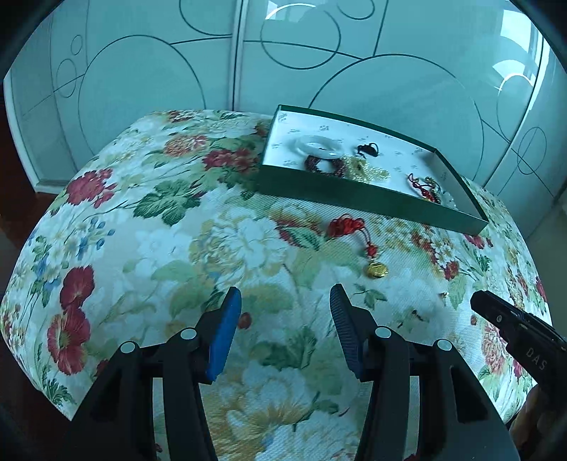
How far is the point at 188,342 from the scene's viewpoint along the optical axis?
6.5 centimetres

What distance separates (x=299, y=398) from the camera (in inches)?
4.29

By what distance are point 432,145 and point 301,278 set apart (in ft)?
1.570

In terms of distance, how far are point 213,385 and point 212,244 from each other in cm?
11.0

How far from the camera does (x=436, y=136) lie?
1.235 ft

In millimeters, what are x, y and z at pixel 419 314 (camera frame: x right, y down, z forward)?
(117, 67, 156)

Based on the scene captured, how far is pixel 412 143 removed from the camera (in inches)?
13.65

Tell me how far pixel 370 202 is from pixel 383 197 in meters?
0.016

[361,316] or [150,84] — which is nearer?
[361,316]

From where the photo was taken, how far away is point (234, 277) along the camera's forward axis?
15.8 centimetres

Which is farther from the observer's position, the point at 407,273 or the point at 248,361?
the point at 407,273

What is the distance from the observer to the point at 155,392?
94 millimetres

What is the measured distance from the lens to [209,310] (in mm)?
139

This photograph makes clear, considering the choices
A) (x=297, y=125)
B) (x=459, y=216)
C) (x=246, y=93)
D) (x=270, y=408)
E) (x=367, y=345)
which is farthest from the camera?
(x=246, y=93)

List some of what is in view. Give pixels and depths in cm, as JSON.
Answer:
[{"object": "gold pendant", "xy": [376, 270], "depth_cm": 17.4}]

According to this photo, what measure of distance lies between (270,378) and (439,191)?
353mm

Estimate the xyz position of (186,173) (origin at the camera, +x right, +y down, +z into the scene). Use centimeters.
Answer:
(-11.6, -7.4, 22.8)

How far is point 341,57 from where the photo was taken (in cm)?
29.7
